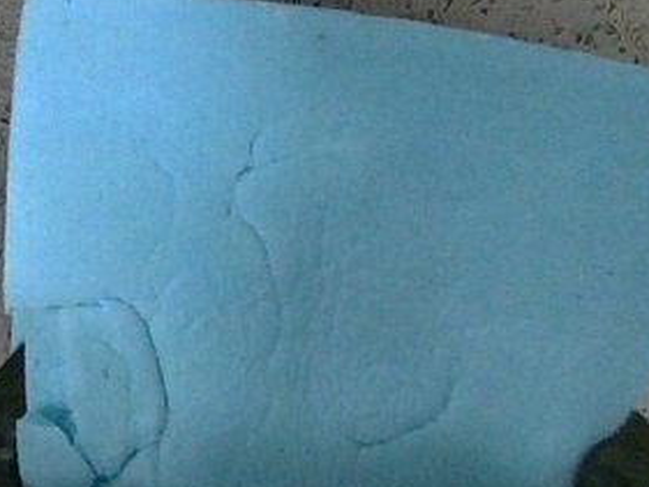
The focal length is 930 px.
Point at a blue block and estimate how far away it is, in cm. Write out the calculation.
Pixel: (347, 271)
Edges: (26, 346), (633, 402)
Span in pixels = sqrt((633 - 26)**2 + (402 - 346)**2) = 610 px
Real span ~ 5.1 cm
Depth = focal length * real span / span in pixels = 930 * 5.1 / 610 = 7.8 cm
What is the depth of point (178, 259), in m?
0.073
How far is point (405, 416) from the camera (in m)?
0.075
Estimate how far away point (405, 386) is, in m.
0.075
